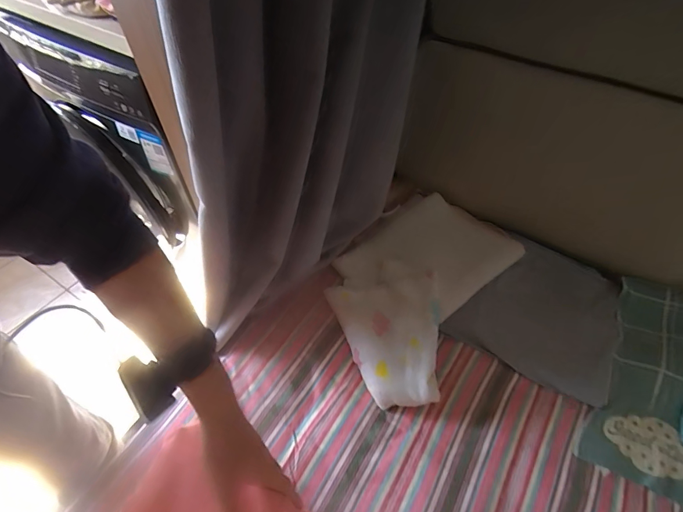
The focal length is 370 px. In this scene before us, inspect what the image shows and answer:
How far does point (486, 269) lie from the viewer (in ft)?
2.599

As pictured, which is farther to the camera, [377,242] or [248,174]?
[377,242]

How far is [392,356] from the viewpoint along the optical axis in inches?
26.41

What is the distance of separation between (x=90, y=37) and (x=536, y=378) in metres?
1.046

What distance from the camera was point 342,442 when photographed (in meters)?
0.629

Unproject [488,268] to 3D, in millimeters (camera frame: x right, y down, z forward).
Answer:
(312, 26, 793)

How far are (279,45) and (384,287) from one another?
47.8 cm

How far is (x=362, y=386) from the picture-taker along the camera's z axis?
2.286ft

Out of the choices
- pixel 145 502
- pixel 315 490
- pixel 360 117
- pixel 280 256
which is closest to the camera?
pixel 145 502

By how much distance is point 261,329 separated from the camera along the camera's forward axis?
72.5 centimetres

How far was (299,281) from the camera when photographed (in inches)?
29.44

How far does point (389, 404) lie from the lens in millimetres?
660

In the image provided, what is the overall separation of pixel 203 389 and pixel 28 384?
0.315m

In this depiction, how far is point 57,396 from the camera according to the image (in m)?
0.567

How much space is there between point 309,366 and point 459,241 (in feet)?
1.358

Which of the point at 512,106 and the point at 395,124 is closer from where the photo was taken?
the point at 512,106

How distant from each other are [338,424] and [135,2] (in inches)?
27.69

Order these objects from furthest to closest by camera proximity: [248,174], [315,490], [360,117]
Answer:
[360,117] > [248,174] > [315,490]

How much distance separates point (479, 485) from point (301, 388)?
330 mm

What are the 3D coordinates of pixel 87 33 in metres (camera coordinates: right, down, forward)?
(-0.467, -0.410, 0.688)

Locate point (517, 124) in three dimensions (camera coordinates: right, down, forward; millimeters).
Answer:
(329, -246, 699)

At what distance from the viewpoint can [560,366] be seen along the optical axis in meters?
0.702

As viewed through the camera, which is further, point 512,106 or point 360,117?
point 360,117
